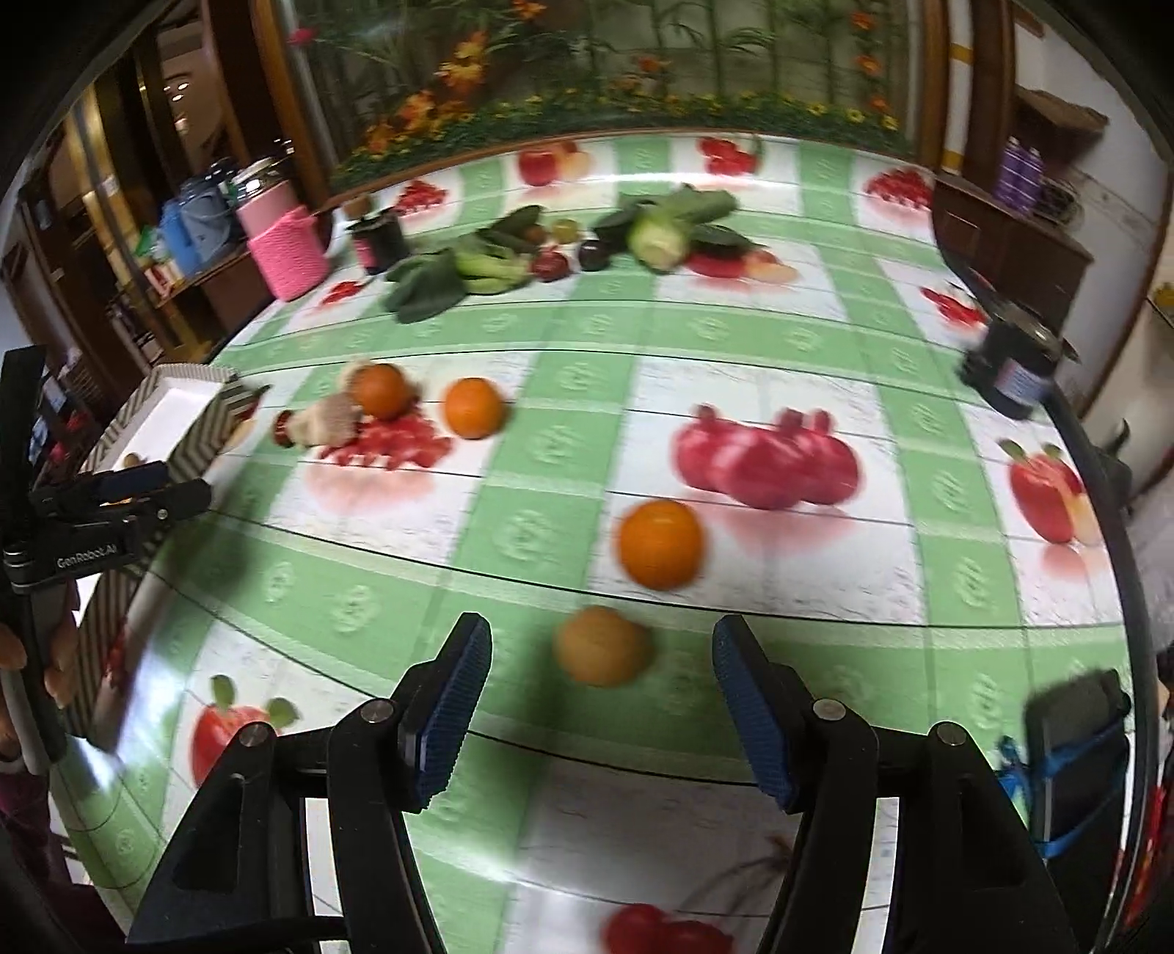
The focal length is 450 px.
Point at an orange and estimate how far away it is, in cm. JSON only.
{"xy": [662, 538], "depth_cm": 14.6}
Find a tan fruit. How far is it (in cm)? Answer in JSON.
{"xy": [601, 647], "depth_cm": 13.3}
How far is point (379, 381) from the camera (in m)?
0.22
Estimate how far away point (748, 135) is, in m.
0.33
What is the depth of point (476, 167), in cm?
41.6
